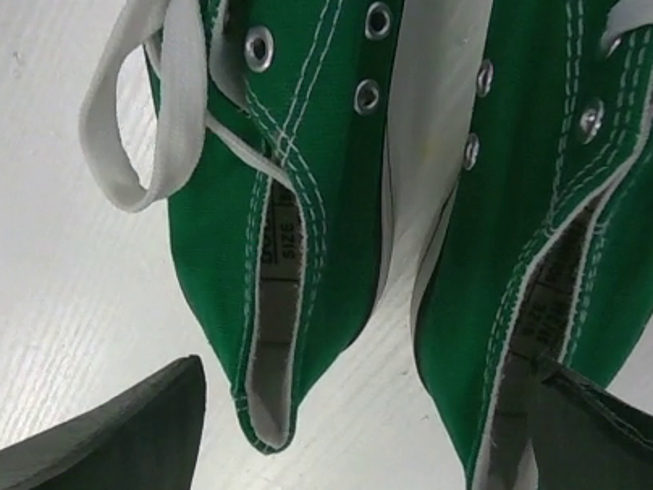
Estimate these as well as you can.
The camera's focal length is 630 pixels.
[request] What's the straight-line gap from fingertip to the green sneaker at pixel [571, 215]?
[reply] about 2.3in
